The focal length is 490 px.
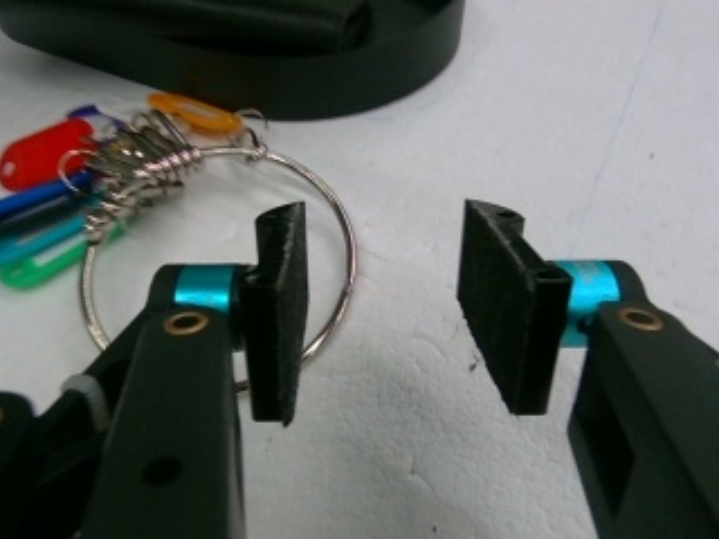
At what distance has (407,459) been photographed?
4.88 inches

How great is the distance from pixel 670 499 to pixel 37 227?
0.623 feet

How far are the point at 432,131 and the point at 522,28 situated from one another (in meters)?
0.098

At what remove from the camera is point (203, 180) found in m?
0.190

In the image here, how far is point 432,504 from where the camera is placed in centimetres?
11.7

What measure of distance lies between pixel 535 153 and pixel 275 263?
0.474 ft

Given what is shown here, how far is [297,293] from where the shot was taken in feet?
0.310

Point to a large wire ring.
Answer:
[338, 225]

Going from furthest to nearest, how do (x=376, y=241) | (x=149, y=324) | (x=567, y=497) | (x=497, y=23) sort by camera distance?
(x=497, y=23) > (x=376, y=241) > (x=567, y=497) > (x=149, y=324)

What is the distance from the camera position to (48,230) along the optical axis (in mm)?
167

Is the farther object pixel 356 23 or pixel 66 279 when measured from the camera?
pixel 356 23

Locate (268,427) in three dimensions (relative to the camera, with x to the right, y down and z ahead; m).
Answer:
(-0.024, 0.042, 0.130)

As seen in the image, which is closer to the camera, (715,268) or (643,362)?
(643,362)

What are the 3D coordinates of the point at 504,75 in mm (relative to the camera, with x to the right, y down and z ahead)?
(67, -90, 226)

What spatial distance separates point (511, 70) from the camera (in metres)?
0.229

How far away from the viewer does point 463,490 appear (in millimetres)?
119

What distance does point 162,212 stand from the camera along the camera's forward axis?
0.181 metres
